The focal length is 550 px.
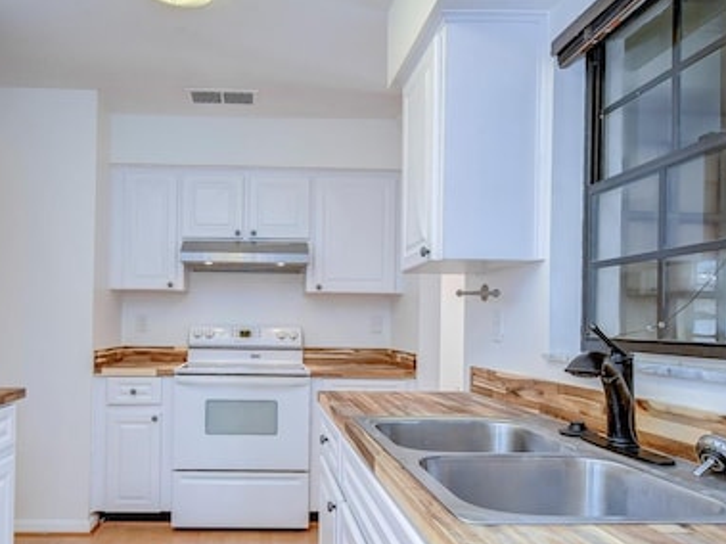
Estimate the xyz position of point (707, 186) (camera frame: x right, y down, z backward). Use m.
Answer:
(0.74, -0.19, -1.37)

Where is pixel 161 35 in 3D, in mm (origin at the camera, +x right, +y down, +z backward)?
(-874, -1022, -2298)

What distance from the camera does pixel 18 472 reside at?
8.94 feet

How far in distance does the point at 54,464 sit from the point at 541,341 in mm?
2524

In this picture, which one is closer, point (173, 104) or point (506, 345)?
point (506, 345)

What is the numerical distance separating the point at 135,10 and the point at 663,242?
199cm

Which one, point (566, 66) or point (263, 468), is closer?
point (566, 66)

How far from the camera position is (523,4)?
5.80ft

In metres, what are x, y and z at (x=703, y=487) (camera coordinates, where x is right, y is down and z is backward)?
(0.56, 0.36, -1.02)

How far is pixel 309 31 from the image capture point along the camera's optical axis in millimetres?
2346

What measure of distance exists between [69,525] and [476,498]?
8.33 feet

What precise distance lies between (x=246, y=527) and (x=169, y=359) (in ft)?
3.76

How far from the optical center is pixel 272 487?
3017 mm

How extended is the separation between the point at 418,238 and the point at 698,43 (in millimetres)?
921

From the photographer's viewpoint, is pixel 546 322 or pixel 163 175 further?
pixel 163 175

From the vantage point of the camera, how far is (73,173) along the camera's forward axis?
2.85m

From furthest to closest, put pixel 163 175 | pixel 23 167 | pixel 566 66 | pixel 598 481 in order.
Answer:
1. pixel 163 175
2. pixel 23 167
3. pixel 566 66
4. pixel 598 481

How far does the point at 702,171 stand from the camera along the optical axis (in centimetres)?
138

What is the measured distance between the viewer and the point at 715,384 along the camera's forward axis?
1188 mm

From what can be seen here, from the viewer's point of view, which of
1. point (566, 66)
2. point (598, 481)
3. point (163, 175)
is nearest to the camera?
point (598, 481)

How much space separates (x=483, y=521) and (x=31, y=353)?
2769mm

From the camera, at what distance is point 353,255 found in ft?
11.5

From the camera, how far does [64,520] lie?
2.74 meters
